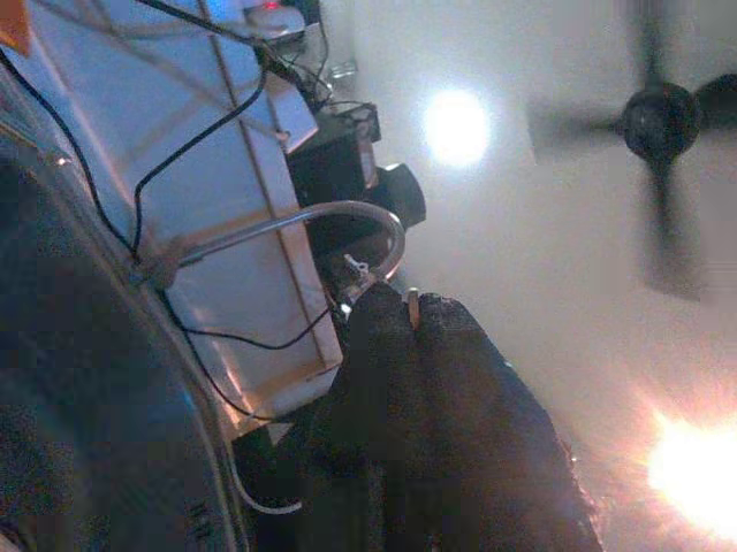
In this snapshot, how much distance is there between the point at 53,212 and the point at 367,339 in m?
0.477

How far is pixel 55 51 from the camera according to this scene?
1.493 feet

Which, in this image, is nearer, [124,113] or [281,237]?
[124,113]

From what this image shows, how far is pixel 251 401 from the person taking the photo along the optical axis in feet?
2.686

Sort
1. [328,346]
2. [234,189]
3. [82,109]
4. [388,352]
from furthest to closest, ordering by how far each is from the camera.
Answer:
[328,346], [234,189], [82,109], [388,352]

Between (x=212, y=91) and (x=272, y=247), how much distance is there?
0.230 metres

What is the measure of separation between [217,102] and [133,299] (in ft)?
0.832

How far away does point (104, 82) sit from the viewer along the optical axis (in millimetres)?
487

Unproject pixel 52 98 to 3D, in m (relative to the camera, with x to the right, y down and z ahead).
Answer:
(-0.320, -0.182, 0.467)

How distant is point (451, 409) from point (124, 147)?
1.888 ft

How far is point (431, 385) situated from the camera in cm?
6.8

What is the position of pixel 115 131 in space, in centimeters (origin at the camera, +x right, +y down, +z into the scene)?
(-28.4, -16.4, 51.7)

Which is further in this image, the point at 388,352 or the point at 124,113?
the point at 124,113

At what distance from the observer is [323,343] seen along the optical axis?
2.676 feet

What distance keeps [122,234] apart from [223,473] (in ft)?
1.102

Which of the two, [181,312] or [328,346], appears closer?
[181,312]

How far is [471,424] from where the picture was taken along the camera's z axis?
0.062 meters

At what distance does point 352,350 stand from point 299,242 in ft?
1.999

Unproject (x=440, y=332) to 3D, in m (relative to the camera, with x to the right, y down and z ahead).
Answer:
(0.012, 0.009, 0.075)

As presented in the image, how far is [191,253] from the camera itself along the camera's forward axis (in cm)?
57.9

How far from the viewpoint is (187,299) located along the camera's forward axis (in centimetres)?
67.0

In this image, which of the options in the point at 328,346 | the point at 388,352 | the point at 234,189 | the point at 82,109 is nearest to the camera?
the point at 388,352

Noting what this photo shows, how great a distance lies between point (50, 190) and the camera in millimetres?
427
